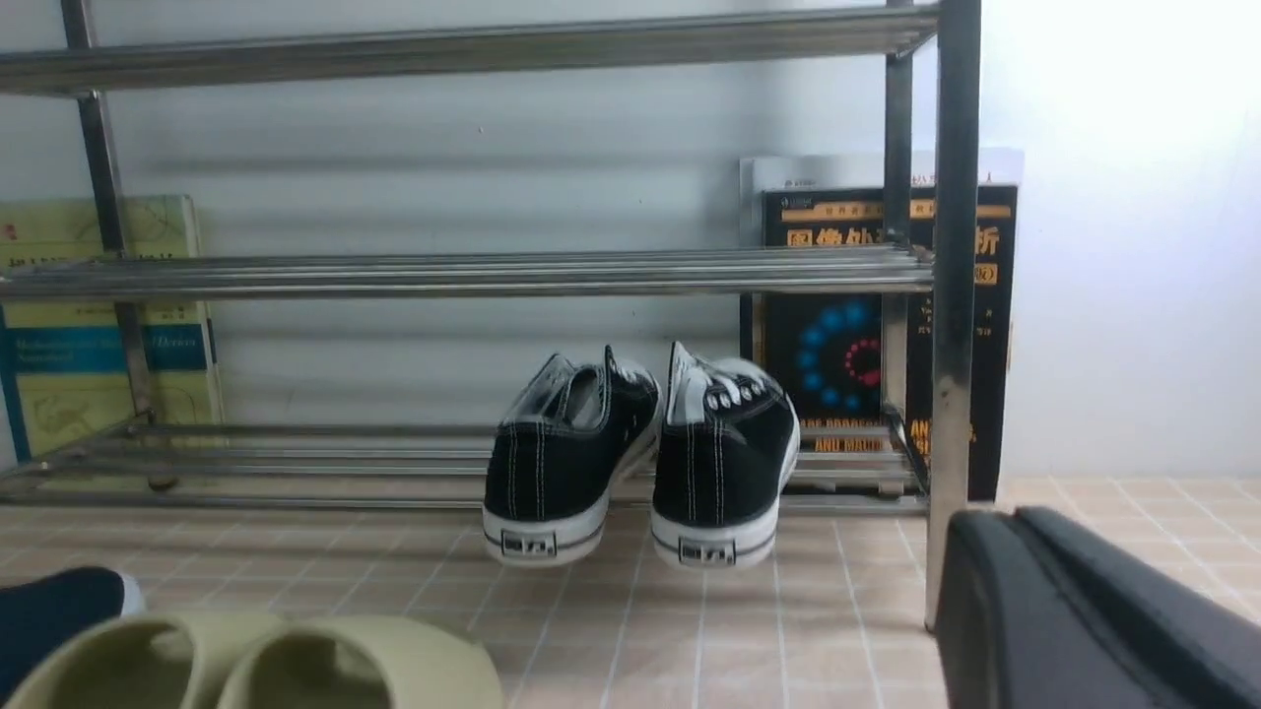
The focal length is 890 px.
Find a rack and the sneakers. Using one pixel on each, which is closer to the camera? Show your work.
Rack: pixel (443, 276), depth: about 63.5 cm
Sneakers: pixel (562, 463), depth: about 47.8 cm
Compare the depths: 47.8 < 63.5
Closer to the camera: sneakers
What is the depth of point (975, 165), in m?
0.475
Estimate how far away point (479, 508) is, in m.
0.733
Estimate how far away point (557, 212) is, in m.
0.787
